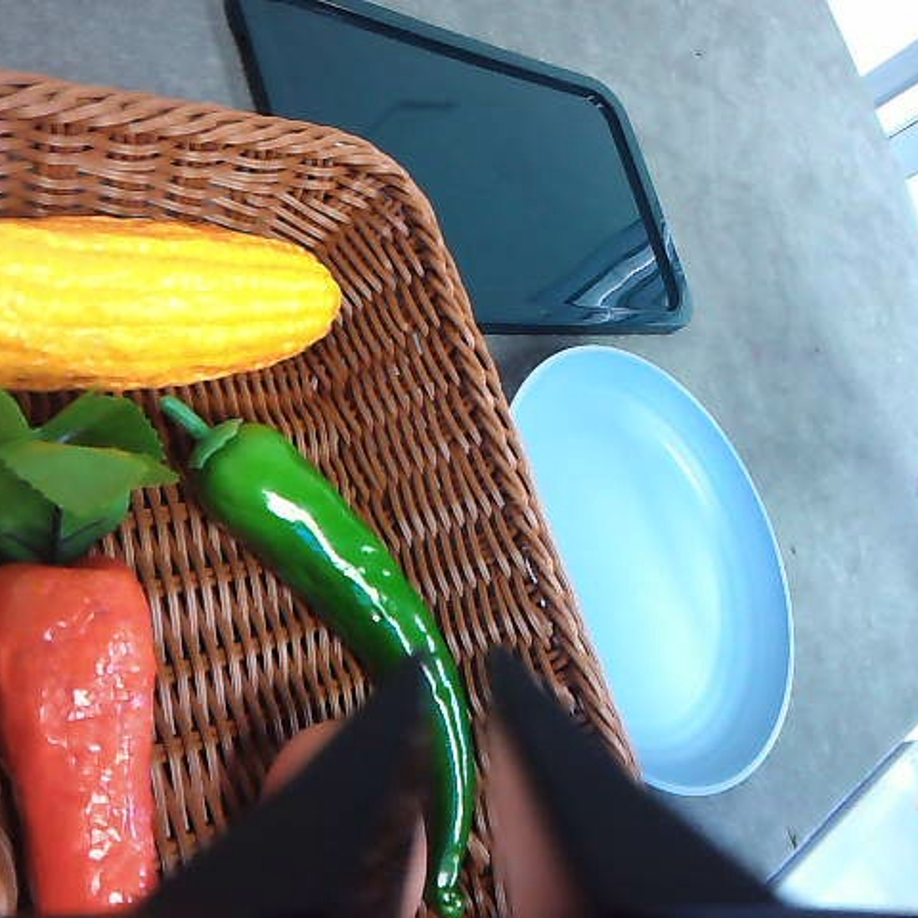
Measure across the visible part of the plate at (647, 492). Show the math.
Actual size ~ 20.3 cm
Edges: (594, 346), (750, 771)
Size in the image = sqrt((750 - 594)**2 + (771 - 346)**2) = 453 px
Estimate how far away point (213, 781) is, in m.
0.24
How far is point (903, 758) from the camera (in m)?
0.52
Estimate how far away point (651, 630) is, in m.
0.41
